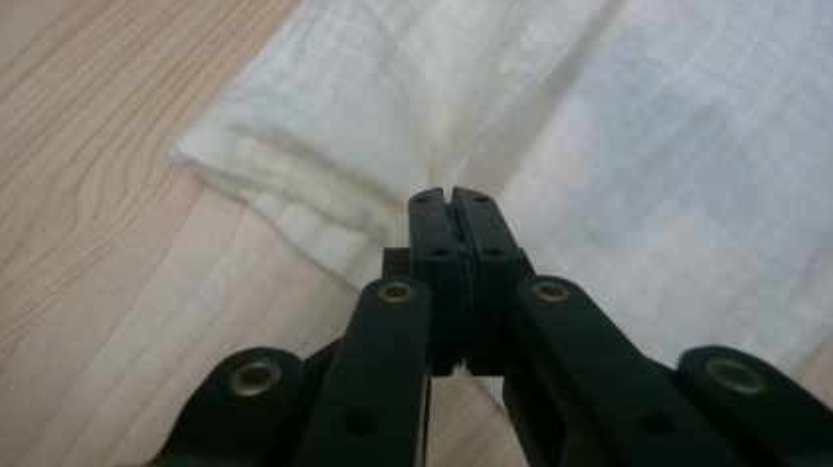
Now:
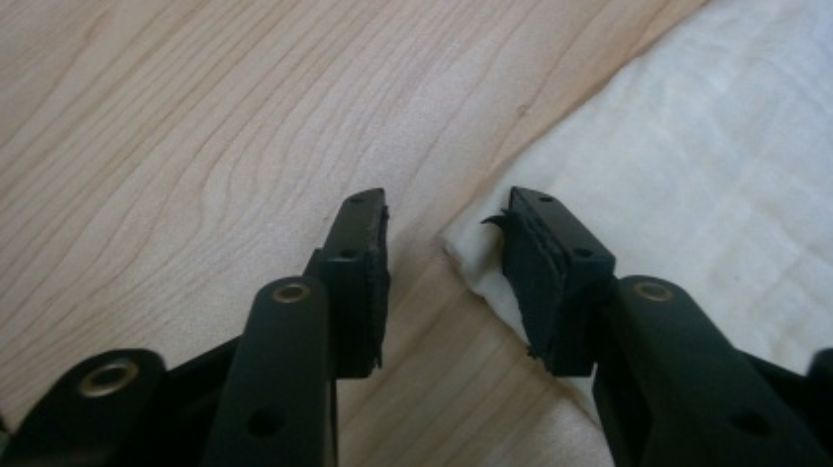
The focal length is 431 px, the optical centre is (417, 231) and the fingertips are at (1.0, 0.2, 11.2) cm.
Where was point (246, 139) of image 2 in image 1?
[117, 147]
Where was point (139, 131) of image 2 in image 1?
[17, 144]
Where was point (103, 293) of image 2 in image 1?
out of view
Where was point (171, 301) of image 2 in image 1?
[46, 293]
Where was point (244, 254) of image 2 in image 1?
[113, 248]
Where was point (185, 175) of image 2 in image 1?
[60, 180]
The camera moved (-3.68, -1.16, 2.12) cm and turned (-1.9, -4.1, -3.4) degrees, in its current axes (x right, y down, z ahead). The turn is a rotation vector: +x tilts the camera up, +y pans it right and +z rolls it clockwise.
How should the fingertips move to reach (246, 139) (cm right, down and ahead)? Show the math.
Same point in image 1: (117, 147)
Lens distortion: small
With the camera's turn undone = (117, 147) rotated by (1.9, 4.1, 3.4) degrees = (164, 120)
Disparity in x = 164 − 246 = -82 px
Pixels from centre = 164 − 417 = -253 px
Depth = (focal length × move right − pixels from centre × move ahead) ÷ disparity = (431 × (-3.68) − (-253) × 2.12) ÷ (-82) = (-1586.08 − (-536.36)) ÷ (-82) = -1049.72 ÷ (-82) = 12.8 cm
Right of the camera = (x − centre x) × depth ÷ focal length = (246 − 417) × 12.8 ÷ 431 = -5.1 cm
Down from the camera = (y − centre y) × depth ÷ focal length = (139 − 231) × 12.8 ÷ 431 = -2.7 cm
Offset = (right, down, depth) − fingertips = (-5.1, -2.7, 12.8) − (1.0, 0.2, 11.2) = (-6.1, -2.9, 1.6) cm
Between the fingers? no
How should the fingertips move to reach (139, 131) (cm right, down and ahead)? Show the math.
Same point in image 1: (17, 144)
Lens distortion: small
With the camera's turn undone = (17, 144) rotated by (1.9, 4.1, 3.4) degrees = (74, 113)
Disparity in x = 74 − 139 = -65 px
Pixels from centre = 74 − 417 = -343 px
Depth = (focal length × move right − pixels from centre × move ahead) ÷ disparity = (431 × (-3.68) − (-343) × 2.12) ÷ (-65) = (-1586.08 − (-727.16)) ÷ (-65) = -858.92 ÷ (-65) = 13.2 cm
Right of the camera = (x − centre x) × depth ÷ focal length = (139 − 417) × 13.2 ÷ 431 = -8.5 cm
Down from the camera = (y − centre y) × depth ÷ focal length = (131 − 231) × 13.2 ÷ 431 = -3.1 cm
Offset = (right, down, depth) − fingertips = (-8.5, -3.1, 13.2) − (1.0, 0.2, 11.2) = (-9.5, -3.3, 2.0) cm
Between the fingers? no
